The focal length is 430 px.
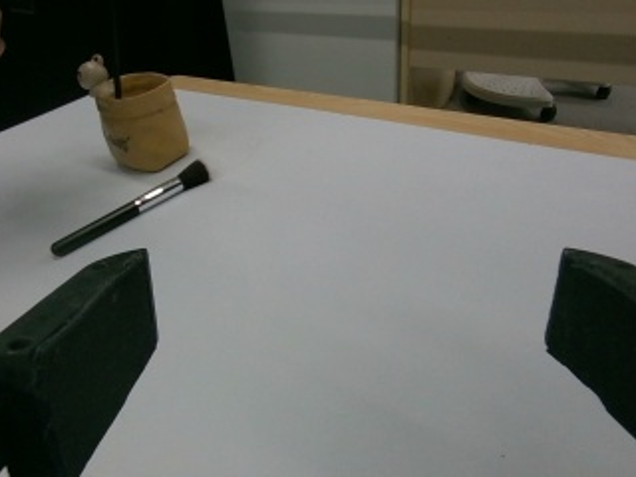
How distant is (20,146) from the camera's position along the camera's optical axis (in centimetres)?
51.3

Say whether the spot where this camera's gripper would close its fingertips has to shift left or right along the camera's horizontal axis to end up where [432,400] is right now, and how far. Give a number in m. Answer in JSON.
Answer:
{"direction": "right", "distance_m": 0.049}

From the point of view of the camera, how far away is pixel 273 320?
262mm

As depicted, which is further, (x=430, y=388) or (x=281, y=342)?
(x=281, y=342)

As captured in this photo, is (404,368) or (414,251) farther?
(414,251)

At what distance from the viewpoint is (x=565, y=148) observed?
1.402 ft

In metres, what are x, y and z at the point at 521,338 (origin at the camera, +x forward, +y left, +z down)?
(0.237, -0.111, 0.055)

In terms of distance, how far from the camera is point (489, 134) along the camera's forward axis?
1.527 feet

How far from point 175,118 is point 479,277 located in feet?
1.04

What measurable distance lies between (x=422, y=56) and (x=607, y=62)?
1.759 feet

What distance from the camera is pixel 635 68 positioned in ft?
3.87

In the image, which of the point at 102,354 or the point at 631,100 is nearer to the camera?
the point at 102,354

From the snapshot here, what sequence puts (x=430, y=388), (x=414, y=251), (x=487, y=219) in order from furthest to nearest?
(x=487, y=219) → (x=414, y=251) → (x=430, y=388)

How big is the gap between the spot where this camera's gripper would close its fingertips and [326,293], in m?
0.17

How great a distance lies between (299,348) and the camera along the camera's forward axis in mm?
245

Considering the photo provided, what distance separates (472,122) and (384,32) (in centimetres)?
110.3

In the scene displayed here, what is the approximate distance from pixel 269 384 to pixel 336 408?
0.126 feet

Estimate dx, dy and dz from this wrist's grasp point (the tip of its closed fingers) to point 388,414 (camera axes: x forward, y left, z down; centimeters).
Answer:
(9.7, -2.7, 7.9)

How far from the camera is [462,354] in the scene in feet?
0.76

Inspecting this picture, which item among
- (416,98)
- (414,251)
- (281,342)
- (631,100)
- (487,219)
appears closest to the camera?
(281,342)

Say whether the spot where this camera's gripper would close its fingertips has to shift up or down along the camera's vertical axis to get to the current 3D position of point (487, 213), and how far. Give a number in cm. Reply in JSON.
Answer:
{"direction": "up", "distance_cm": 2.5}

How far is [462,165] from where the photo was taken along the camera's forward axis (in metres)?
0.39

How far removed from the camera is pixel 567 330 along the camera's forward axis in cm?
8.6

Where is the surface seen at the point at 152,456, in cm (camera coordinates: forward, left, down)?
(20.3, 7.9, 10.3)

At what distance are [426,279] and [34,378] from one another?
24.8cm

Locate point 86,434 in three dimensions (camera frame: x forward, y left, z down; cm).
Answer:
(6.5, 3.6, 3.0)

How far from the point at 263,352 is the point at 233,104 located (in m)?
0.40
